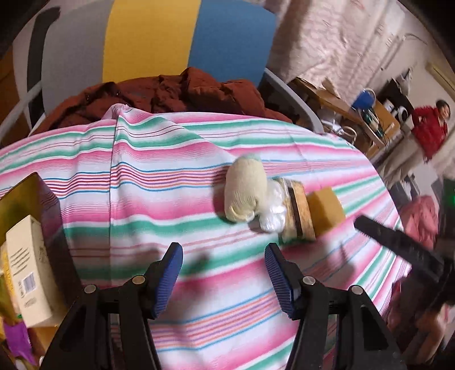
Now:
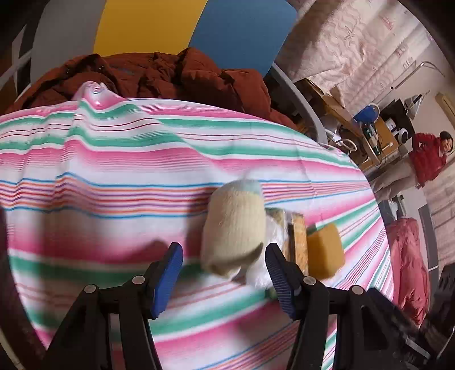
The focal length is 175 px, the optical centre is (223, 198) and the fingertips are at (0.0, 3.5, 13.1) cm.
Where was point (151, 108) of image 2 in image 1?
[173, 119]
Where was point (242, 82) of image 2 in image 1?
[239, 91]
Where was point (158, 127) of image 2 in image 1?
[183, 130]
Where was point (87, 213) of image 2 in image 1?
[141, 188]
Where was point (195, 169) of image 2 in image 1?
[214, 156]
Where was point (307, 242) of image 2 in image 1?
[308, 202]
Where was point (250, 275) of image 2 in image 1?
[262, 219]
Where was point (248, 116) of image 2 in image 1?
[247, 117]
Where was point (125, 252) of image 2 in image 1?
[171, 210]
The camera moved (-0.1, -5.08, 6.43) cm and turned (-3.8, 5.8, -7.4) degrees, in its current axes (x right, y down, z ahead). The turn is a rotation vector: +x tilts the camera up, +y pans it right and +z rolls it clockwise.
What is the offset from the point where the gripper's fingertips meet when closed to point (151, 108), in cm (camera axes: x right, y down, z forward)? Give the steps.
Match in image 1: (173, 119)
Lens distortion: too large to triangulate
Estimated depth ≈ 18.8 cm
Right of the camera ≈ -9.2 cm
Down from the camera ≈ -11.5 cm
Offset = (right, down, depth) - fingertips = (-9.2, -11.5, 18.8) - (0.0, 3.5, 13.1) = (-9.2, -15.0, 5.7) cm
Would the fingertips close on that exact spot? no
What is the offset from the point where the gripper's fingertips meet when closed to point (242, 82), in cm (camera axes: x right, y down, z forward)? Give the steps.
Match in image 1: (239, 91)
Lens distortion: too large to triangulate
Estimated depth ≈ 25.4 cm
Right of the camera ≈ 3.3 cm
Down from the camera ≈ -20.0 cm
Offset = (right, down, depth) - fingertips = (3.3, -20.0, 25.4) - (0.0, 3.5, 13.1) = (3.3, -23.5, 12.3) cm
Would the fingertips close on that exact spot? no
